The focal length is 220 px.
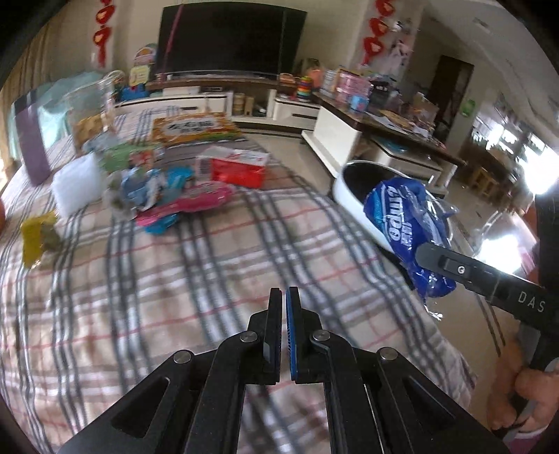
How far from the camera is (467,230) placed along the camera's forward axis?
138.1cm

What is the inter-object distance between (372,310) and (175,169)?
27.3 cm

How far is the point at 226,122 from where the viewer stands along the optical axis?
1.170 ft

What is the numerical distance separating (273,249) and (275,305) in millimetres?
106

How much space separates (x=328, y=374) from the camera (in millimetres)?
61

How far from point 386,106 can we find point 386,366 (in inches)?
72.37

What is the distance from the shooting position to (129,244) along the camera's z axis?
169mm

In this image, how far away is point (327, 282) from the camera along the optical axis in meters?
0.190

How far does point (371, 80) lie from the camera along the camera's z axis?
117.2 centimetres

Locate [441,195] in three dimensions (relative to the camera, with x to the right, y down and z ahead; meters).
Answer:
(1.429, -0.397, 1.528)

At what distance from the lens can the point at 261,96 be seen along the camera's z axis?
5.187 feet

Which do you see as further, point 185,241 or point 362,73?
point 362,73

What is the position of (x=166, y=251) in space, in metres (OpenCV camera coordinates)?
(-0.106, 0.011, 0.175)

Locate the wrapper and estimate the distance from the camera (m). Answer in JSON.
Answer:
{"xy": [402, 217], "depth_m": 0.141}

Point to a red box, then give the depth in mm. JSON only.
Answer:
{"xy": [238, 168], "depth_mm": 236}

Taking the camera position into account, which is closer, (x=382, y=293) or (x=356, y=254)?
(x=382, y=293)

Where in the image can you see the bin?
(353, 189)

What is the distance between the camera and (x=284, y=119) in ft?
5.280

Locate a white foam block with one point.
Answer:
[75, 185]

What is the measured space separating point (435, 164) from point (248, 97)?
1.613 m

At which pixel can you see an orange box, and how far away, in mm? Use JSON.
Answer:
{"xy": [196, 127], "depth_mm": 320}

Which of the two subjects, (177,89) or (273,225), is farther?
(177,89)

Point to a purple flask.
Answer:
[31,147]
